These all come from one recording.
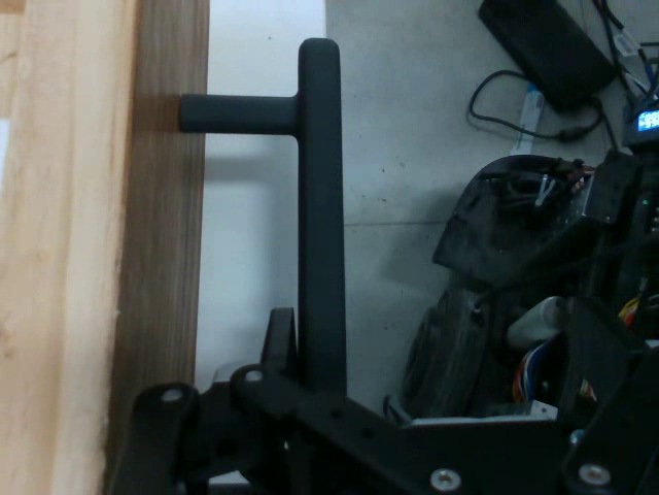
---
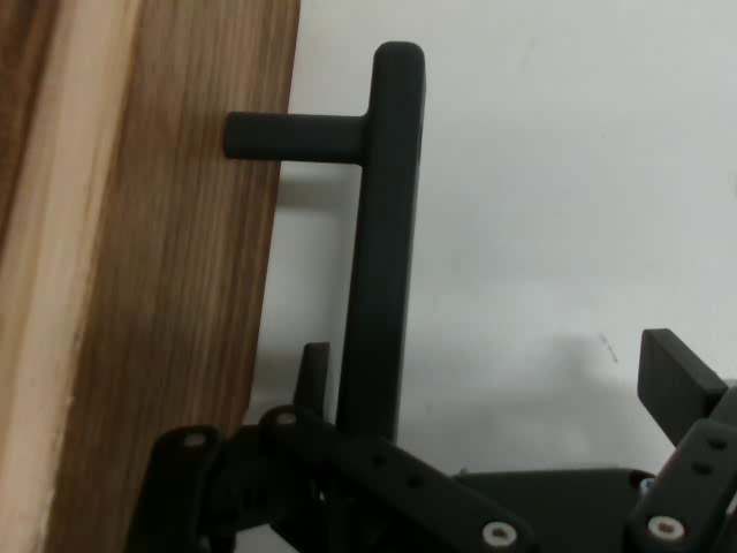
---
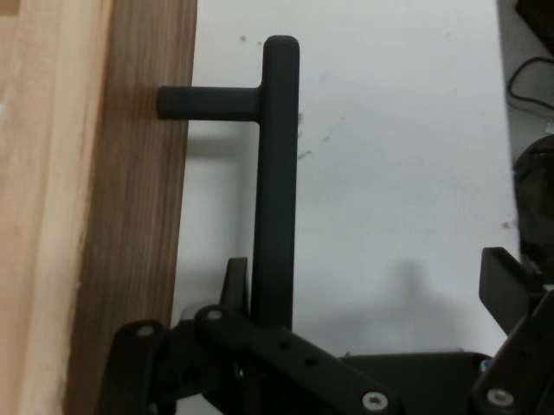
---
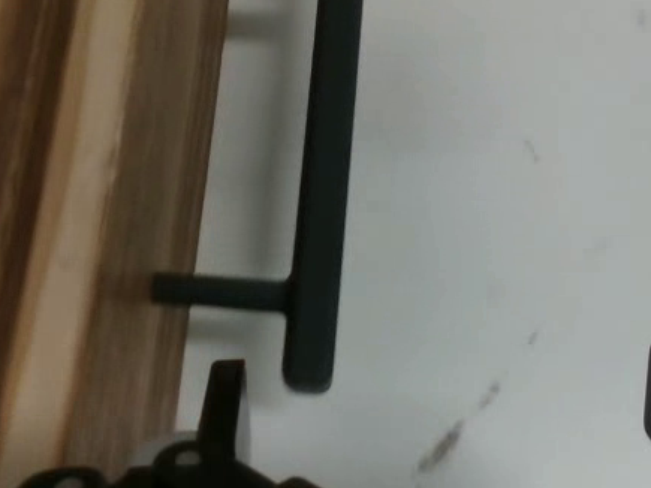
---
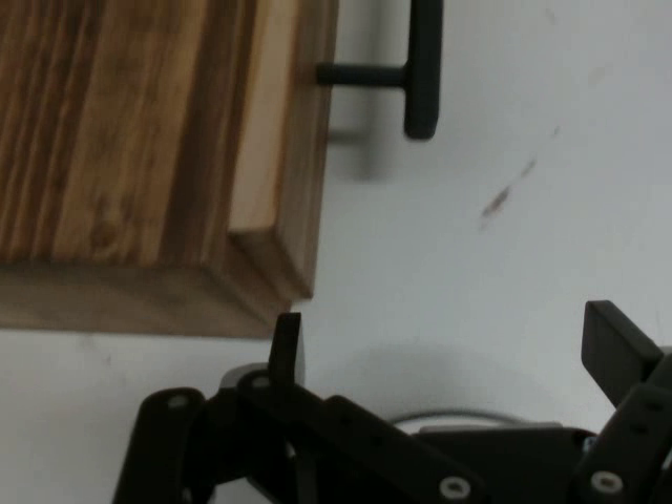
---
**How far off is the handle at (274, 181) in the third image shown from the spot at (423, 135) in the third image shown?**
111 mm

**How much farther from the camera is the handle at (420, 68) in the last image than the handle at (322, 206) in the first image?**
90 mm

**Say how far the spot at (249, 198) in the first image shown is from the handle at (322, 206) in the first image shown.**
92 mm

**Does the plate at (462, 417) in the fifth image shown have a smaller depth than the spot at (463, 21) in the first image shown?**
yes

